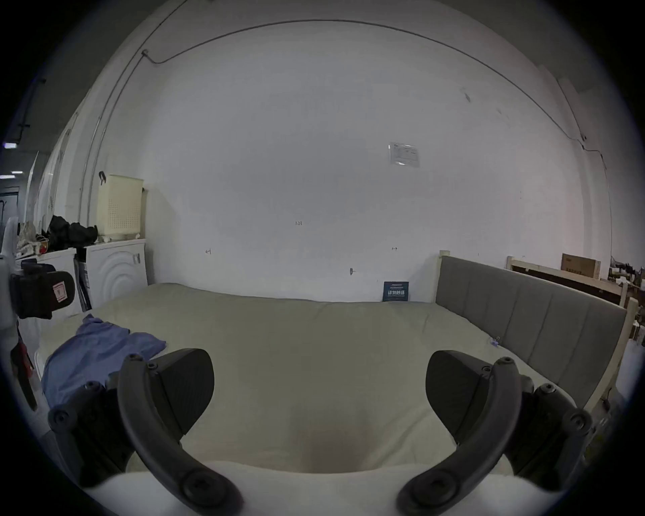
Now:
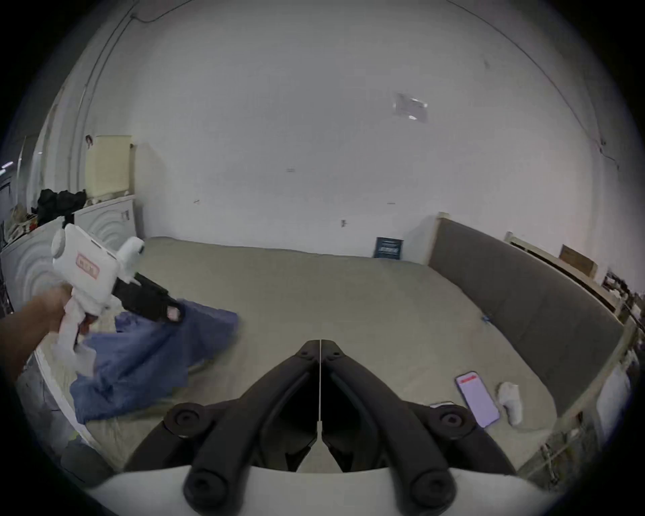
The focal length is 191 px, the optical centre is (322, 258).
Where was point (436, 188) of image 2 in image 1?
[434, 228]
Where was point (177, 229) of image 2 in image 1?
[188, 277]
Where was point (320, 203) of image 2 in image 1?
[328, 253]
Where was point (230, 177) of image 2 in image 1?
[241, 229]
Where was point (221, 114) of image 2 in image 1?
[231, 167]
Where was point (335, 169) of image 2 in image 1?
[340, 220]
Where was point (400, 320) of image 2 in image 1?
[415, 357]
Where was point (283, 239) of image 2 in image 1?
[294, 289]
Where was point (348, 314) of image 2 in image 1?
[366, 356]
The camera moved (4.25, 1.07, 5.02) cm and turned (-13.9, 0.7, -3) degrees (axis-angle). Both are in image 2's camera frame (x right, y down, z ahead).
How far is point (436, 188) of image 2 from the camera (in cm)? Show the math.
Same point in image 1: (434, 228)
Lens distortion: too large to triangulate
Depth ≈ 102.4 cm
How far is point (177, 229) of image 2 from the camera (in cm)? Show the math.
Same point in image 1: (188, 277)
Lens distortion: too large to triangulate
Depth ≈ 112.0 cm
